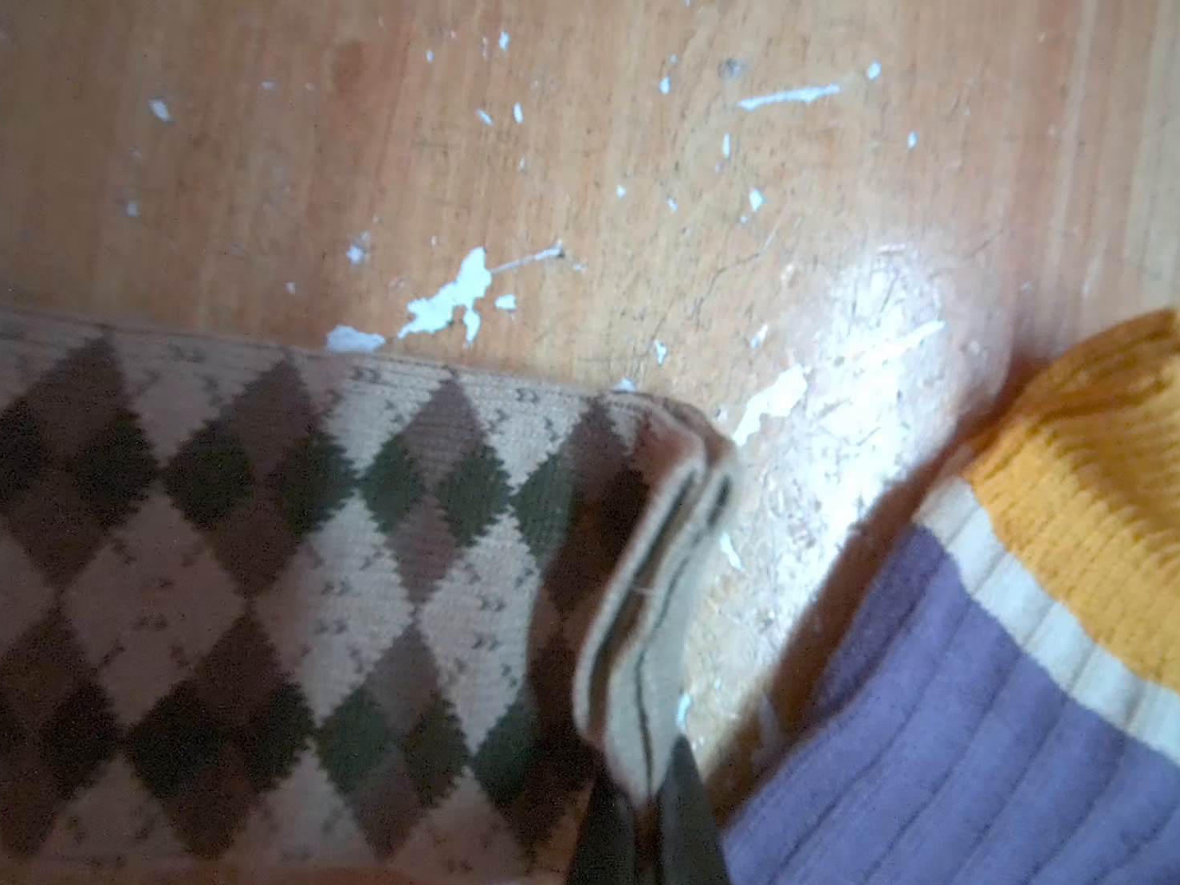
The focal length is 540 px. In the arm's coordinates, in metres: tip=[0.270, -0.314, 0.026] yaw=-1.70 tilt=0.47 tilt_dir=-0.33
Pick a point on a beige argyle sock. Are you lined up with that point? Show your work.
Beige argyle sock: at (193, 538)
Going straight down, the gripper lands at: (633, 772)
Offset right in the image ≈ -0.072 m
Offset up in the image ≈ 0.040 m
Image right, in the arm's axes = (cos(yaw), sin(yaw)) = (cos(-1.70), sin(-1.70)) = (-0.129, -0.992)
Image up, in the arm's axes = (-sin(yaw), cos(yaw)) = (0.992, -0.129)
Move = offset right × image right + offset up × image up = -0.072 × (-0.129, -0.992) + 0.040 × (0.992, -0.129) = (0.049, 0.066) m
Goal = tip + move = (0.270, -0.314) + (0.049, 0.066) = (0.319, -0.248) m
Distance to move = √(0.049² + 0.066²) = 0.082 m
Lined up (within 0.02 m)? 0.082 ≥ 0.02, so no
